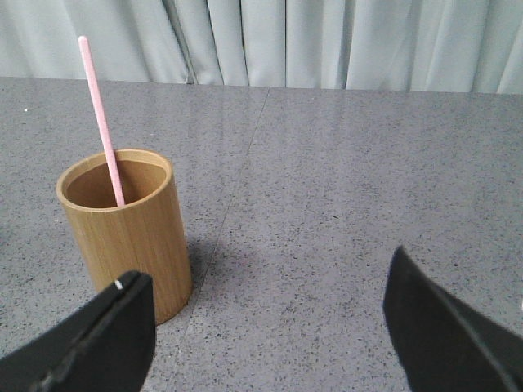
Operator: Measuring the gap starting at the bamboo cup and ending at the gripper, which direction would the ruler point, from the camera's view, left or right?
Options: right | left
Robot: right
Operator: Hit the bamboo cup sideways toward the farthest side edge of the frame. Which way is that, right or left?
Options: right | left
Robot: right
